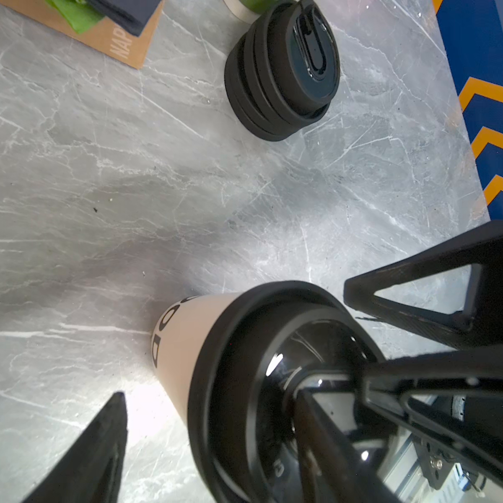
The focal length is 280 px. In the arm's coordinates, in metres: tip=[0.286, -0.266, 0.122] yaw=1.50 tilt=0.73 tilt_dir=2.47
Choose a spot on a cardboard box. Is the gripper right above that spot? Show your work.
Cardboard box: pixel (107, 37)
Where the gripper would land: (207, 409)
Gap right in the image ≈ -0.025 m
Gap up in the image ≈ 0.187 m
Image right, in the arm's axes = (cos(yaw), sin(yaw)) = (cos(1.50), sin(1.50)) = (0.071, 0.997)
Image up, in the arm's axes = (-sin(yaw), cos(yaw)) = (-0.997, 0.071)
Move = gap right * image right + gap up * image up = -0.025 * (0.071, 0.997) + 0.187 * (-0.997, 0.071) = (-0.188, -0.012) m
Goal = tip + move = (0.286, -0.266) + (-0.188, -0.012) = (0.098, -0.278) m
Distance to move = sqrt((-0.188)^2 + (-0.012)^2) = 0.188 m
Lined up (within 0.02 m)? 0.188 >= 0.02, so no
